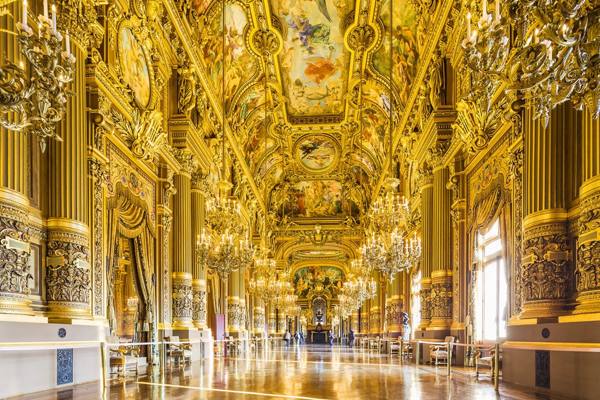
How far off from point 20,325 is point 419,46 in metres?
13.8

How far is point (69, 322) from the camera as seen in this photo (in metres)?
7.96

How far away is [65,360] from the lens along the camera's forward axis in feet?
25.6

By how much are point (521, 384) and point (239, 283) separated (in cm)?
1808

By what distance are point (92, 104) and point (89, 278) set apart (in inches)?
132

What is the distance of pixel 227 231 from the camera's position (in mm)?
12078

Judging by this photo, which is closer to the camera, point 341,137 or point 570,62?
point 570,62

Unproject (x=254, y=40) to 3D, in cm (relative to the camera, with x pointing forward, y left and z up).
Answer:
(1823, 170, 588)

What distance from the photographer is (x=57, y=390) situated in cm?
724

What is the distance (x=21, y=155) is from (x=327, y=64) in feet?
51.3

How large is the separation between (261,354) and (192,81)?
11343 millimetres

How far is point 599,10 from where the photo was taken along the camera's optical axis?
3.54 m

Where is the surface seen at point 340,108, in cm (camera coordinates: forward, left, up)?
(2489, -205, 463)

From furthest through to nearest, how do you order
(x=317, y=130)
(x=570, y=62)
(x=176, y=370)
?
(x=317, y=130), (x=176, y=370), (x=570, y=62)

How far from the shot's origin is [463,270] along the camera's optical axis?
1338 centimetres

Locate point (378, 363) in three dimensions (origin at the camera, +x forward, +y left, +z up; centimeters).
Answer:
(1419, -226, -469)

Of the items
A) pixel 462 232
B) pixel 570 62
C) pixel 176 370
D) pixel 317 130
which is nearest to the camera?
pixel 570 62

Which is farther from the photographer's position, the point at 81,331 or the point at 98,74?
the point at 98,74

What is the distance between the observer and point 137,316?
12969 millimetres

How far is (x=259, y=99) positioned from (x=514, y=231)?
50.2ft

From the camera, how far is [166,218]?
14.1 m

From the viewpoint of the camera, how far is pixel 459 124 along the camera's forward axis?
11492mm

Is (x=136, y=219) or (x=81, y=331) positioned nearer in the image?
(x=81, y=331)
